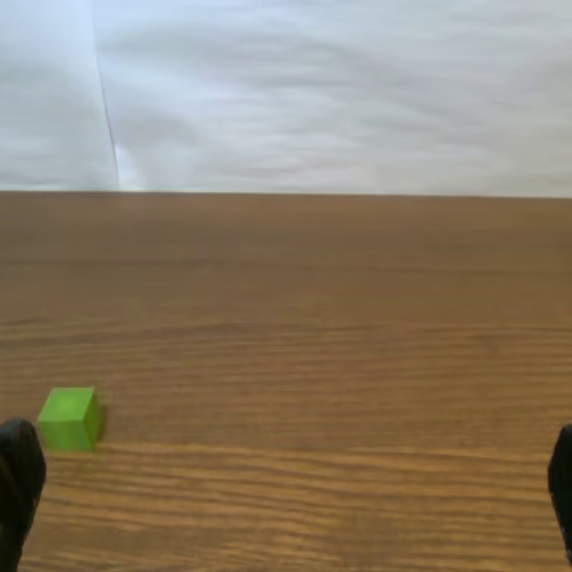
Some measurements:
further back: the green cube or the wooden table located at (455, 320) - The wooden table.
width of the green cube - 3.5cm.
